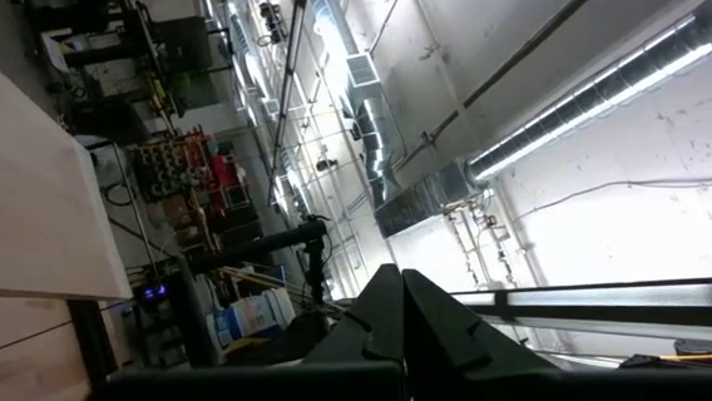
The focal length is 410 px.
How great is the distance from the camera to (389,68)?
2.755 m

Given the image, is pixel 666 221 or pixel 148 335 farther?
pixel 148 335

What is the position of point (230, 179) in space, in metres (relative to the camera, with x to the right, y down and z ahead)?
(-1.060, -0.172, 3.467)

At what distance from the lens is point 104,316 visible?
66.2 cm

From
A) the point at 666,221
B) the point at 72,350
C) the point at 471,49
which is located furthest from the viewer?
the point at 471,49

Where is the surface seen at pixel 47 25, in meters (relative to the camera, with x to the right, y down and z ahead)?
(-1.728, -0.977, 2.336)

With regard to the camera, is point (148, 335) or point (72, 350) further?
point (148, 335)

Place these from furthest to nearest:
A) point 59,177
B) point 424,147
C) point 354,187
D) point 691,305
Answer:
point 354,187 → point 424,147 → point 691,305 → point 59,177

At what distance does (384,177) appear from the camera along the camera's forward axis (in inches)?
112.68

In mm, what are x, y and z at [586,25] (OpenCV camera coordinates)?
(864, -656, 1506)

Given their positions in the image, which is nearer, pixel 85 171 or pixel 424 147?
pixel 85 171

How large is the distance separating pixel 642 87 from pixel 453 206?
111.3 cm

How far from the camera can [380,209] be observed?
280.4 centimetres

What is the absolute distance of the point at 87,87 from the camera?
261.8 centimetres

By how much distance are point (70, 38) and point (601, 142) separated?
2957 mm

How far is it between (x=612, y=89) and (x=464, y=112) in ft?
3.222

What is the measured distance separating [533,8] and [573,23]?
8.08 inches

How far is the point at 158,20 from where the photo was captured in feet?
8.879

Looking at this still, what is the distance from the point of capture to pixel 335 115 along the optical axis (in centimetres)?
348.7

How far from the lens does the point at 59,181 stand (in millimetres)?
384

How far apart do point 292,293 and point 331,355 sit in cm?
98.3

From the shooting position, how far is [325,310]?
2.722ft

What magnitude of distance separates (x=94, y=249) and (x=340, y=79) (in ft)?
8.334
